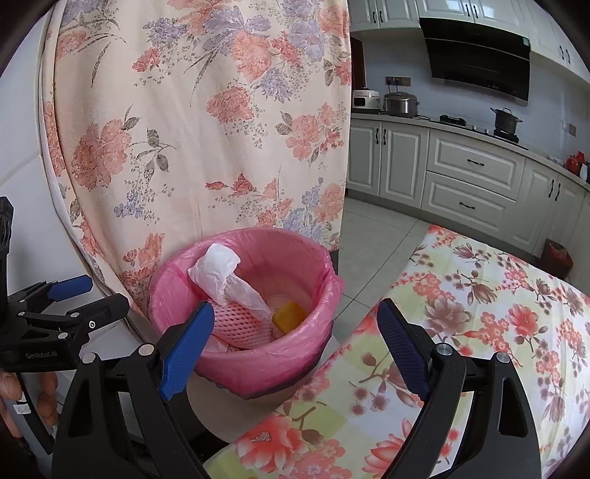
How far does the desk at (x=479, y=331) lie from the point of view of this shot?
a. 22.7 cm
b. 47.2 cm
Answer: a. 22.7 cm
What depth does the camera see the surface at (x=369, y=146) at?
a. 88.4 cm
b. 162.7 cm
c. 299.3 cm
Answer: b. 162.7 cm
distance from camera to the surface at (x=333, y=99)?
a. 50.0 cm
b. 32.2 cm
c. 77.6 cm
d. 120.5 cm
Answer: a. 50.0 cm
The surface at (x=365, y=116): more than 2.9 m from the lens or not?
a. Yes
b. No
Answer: b. No
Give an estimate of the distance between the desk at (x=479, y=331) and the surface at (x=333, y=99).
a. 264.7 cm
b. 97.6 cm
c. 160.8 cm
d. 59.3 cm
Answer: d. 59.3 cm
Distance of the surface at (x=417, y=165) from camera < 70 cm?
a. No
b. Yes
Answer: a. No
